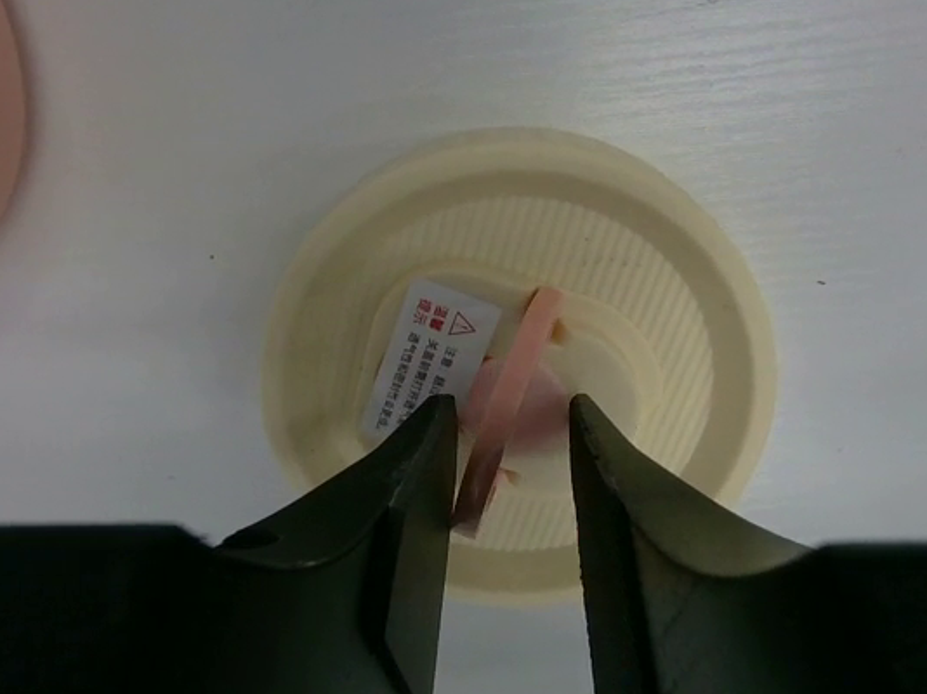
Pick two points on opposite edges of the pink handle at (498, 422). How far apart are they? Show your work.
Real span ≈ 5.4 cm
Edges: (458, 530), (550, 288)
Span in the image = √((550 − 458)² + (530 − 288)²) = 259 px
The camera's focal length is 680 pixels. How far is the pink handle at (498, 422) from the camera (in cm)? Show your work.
Depth = focal length × real span ÷ span in the image = 680 × 5.4 ÷ 259 = 14.2 cm
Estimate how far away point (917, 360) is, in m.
0.165
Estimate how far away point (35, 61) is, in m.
0.142
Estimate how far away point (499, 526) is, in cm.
17.3
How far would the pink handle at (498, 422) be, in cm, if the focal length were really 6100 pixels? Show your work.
Depth = focal length × real span ÷ span in the image = 6100 × 5.4 ÷ 259 = 127.2 cm
